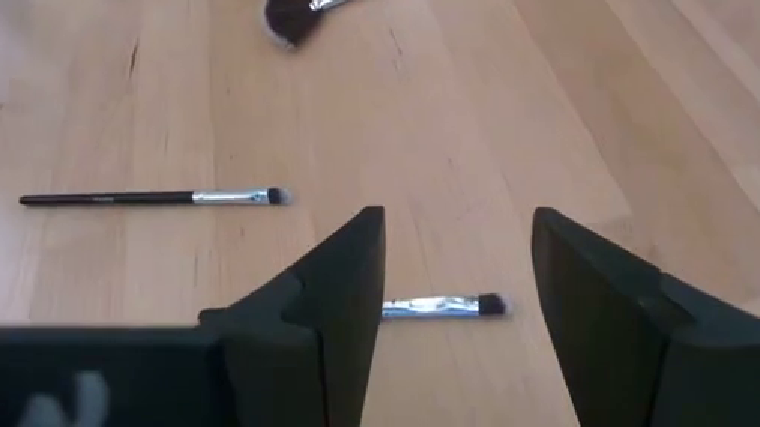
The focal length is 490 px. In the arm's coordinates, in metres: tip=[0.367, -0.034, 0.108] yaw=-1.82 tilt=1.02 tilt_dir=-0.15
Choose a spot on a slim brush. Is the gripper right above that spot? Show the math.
Slim brush: at (485, 305)
Going straight down, the gripper lands at: (487, 363)
Gap right in the picture ≈ 0.001 m
Gap up in the picture ≈ 0.021 m
Picture right, in the arm's axes = (cos(yaw), sin(yaw)) = (cos(-1.82), sin(-1.82)) = (-0.247, -0.969)
Picture up, in the arm's axes = (-sin(yaw), cos(yaw)) = (0.969, -0.247)
Move = gap right × picture right + gap up × picture up = 0.001 × (-0.247, -0.969) + 0.021 × (0.969, -0.247) = (0.020, -0.006) m
New position = tip + move = (0.367, -0.034) + (0.020, -0.006) = (0.387, -0.040) m
Distance to move = √(0.020² + (-0.006)²) = 0.021 m
Lined up (within 0.02 m)? 0.021 ≥ 0.02, so no
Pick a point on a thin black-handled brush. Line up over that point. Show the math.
Thin black-handled brush: at (292, 12)
Going straight down, the gripper lands at: (487, 363)
Gap right in the picture ≈ -0.102 m
Gap up in the picture ≈ 0.202 m
Picture right, in the arm's axes = (cos(yaw), sin(yaw)) = (cos(-1.82), sin(-1.82)) = (-0.247, -0.969)
Picture up, in the arm's axes = (-sin(yaw), cos(yaw)) = (0.969, -0.247)
Move = gap right × picture right + gap up × picture up = -0.102 × (-0.247, -0.969) + 0.202 × (0.969, -0.247) = (0.221, 0.049) m
New position = tip + move = (0.367, -0.034) + (0.221, 0.049) = (0.588, 0.015) m
Distance to move = √(0.221² + 0.049²) = 0.226 m
Lined up to begin with (within 0.02 m)? 0.226 ≥ 0.02, so no
